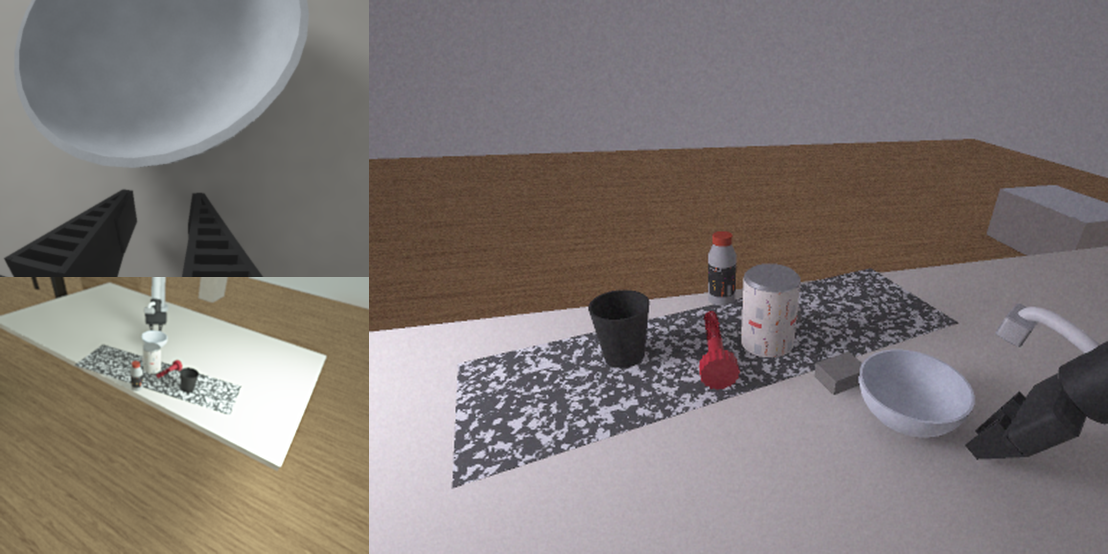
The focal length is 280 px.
As for the bowl @ <160, 39> and the point at <284, 49>, the farther away is the bowl @ <160, 39>.
Relative to the camera, the point at <108, 190> sits at a depth of 13.6 cm.
In camera coordinates, the point at <124, 53> has a depth of 14.4 cm.
Relative to the camera, the point at <219, 81> sits at a depth of 13.1 cm.
